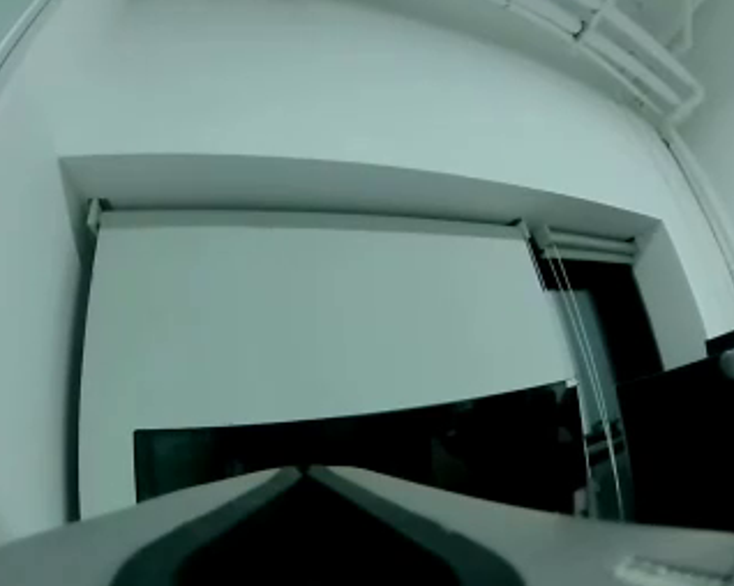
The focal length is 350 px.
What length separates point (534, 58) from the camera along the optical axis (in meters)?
1.672

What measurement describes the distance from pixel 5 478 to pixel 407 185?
3.402 ft

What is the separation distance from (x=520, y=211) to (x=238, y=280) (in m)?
0.903

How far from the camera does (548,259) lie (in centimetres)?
124.0

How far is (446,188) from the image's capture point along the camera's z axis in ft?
3.099

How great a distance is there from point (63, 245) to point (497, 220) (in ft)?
4.007

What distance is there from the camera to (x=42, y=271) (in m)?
0.484

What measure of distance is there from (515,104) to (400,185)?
765mm

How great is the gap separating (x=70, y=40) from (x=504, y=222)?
131.4 cm

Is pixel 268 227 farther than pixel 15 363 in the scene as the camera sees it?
Yes

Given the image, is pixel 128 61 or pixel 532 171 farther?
pixel 532 171

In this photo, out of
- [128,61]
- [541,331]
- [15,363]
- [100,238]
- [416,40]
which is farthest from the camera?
[416,40]

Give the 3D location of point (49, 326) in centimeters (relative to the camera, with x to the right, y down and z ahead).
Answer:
(-61.4, 6.4, 50.5)

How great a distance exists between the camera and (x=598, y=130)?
1.535 m

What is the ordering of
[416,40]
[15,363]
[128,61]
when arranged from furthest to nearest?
[416,40], [128,61], [15,363]

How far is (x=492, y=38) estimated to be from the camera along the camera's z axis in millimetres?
1580

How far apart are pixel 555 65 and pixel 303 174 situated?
189.4 cm

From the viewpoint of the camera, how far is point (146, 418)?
54.7 cm

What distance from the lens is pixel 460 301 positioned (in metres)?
0.936

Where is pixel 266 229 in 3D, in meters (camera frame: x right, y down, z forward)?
(-0.237, -0.155, 0.803)

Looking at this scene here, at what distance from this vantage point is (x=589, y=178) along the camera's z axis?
48.36 inches

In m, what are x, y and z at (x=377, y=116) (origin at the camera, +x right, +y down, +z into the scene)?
(0.040, -0.478, 0.903)

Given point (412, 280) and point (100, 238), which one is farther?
point (412, 280)
